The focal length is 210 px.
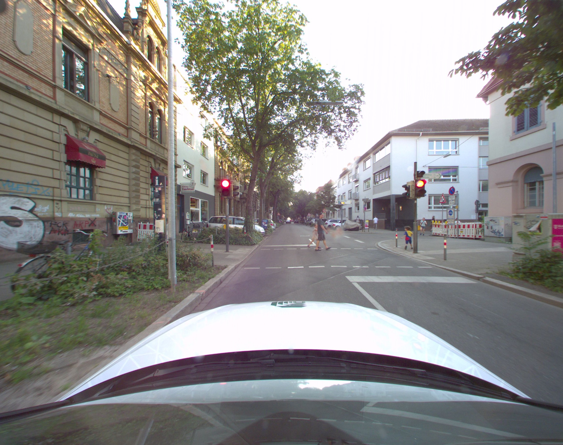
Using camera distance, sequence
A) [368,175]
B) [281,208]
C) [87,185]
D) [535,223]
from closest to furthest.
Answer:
[535,223]
[87,185]
[368,175]
[281,208]

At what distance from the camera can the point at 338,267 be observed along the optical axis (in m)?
6.56

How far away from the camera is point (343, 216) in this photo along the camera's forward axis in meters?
44.8

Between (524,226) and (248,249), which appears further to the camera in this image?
(248,249)

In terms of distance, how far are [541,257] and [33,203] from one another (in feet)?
46.3

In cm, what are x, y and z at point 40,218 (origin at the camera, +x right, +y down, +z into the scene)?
(-811, -7, 698)

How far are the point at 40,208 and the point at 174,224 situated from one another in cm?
626

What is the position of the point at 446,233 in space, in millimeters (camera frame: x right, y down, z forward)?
(12315, 913, 16111)

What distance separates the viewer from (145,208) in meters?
12.2

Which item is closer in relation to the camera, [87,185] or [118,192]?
[87,185]

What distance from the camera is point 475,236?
44.2 ft

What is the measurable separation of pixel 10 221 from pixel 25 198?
0.86 meters

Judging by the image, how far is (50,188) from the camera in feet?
23.9

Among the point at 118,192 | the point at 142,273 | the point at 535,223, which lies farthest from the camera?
the point at 118,192

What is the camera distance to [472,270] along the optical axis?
5.90 metres

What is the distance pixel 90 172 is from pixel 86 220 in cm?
205

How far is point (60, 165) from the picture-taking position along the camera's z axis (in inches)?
299

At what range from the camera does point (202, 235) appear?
1222 cm

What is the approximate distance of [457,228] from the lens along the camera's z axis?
49.0ft

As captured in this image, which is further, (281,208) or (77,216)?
(281,208)

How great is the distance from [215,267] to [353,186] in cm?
3437

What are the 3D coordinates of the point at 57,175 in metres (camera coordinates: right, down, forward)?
(-8.09, -1.59, 7.47)

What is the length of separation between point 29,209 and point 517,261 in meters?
13.8
